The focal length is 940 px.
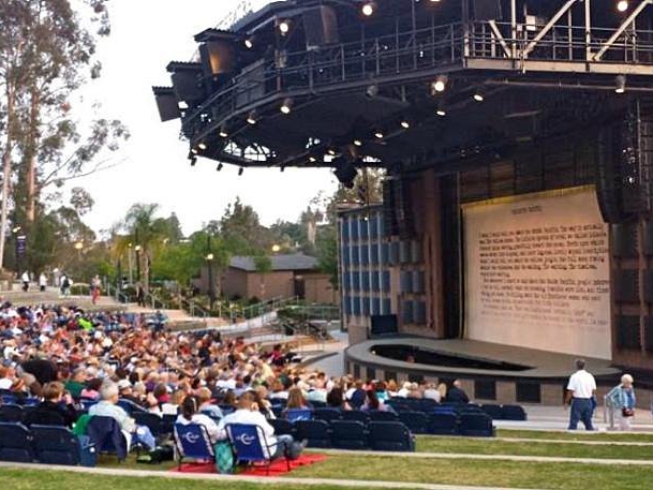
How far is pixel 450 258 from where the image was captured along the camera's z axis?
3413 centimetres

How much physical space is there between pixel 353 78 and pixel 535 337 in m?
11.4

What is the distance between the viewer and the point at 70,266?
72.3m

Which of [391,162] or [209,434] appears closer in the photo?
[209,434]

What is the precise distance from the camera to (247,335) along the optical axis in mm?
43207

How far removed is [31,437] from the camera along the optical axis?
1061 cm

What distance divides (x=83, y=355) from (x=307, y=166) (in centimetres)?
1405

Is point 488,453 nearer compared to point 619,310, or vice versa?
point 488,453

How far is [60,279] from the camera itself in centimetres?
5364

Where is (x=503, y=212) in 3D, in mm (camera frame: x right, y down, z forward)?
(5832, -1060, 30845)

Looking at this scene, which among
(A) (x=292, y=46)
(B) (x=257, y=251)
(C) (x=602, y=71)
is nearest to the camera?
(C) (x=602, y=71)

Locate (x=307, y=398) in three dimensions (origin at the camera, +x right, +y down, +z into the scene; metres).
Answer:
(-0.31, 2.44, 14.88)

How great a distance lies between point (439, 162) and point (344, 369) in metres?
7.77

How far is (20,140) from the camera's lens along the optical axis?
171ft

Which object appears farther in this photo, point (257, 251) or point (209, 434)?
point (257, 251)

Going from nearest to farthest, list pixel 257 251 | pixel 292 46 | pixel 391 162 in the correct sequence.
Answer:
pixel 292 46
pixel 391 162
pixel 257 251

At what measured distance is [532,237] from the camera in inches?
1146

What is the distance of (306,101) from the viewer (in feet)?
77.0

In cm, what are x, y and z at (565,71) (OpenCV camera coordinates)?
(523, -380, 2047)

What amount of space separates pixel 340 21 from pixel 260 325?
24.3 meters

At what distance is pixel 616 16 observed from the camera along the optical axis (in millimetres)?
23135

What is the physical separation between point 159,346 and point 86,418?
15272 millimetres

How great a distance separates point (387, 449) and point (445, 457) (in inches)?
36.9
